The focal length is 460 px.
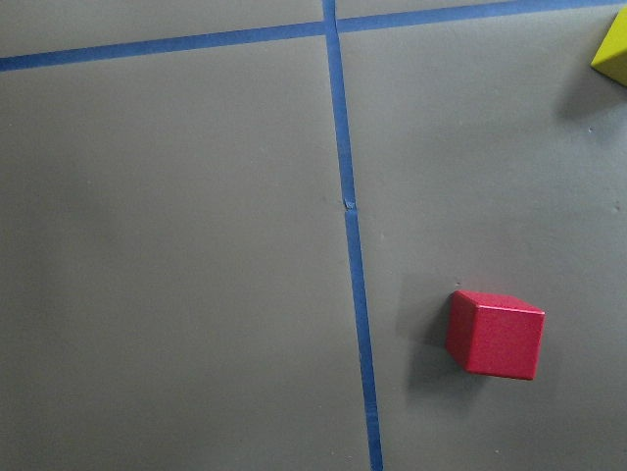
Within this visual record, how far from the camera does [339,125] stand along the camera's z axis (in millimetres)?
344

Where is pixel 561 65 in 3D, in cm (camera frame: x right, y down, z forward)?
(18.7, -13.0, 34.3)

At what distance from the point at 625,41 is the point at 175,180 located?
332mm

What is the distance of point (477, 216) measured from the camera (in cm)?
35.1

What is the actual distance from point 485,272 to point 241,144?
0.694 feet

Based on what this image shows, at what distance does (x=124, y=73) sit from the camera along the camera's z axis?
33.8 centimetres

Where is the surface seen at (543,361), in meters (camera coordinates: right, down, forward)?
(0.182, 0.098, 0.360)

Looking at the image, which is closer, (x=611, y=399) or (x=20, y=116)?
(x=20, y=116)

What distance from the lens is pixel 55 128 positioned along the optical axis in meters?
0.34

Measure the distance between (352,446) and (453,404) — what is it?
0.285ft

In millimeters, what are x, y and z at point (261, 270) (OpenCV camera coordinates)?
(-41, 25, 351)

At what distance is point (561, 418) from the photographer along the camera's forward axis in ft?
1.20

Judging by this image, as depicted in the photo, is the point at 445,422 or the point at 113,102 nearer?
the point at 113,102

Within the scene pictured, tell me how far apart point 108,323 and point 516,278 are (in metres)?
0.32

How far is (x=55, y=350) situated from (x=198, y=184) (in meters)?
0.17

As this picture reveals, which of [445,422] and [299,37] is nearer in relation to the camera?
[299,37]

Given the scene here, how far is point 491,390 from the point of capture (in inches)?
14.24

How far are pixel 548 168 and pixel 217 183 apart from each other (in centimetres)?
25.2

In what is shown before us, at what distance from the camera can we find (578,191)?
350mm

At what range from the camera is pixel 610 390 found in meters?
0.36

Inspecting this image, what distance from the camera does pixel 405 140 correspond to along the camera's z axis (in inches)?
13.60
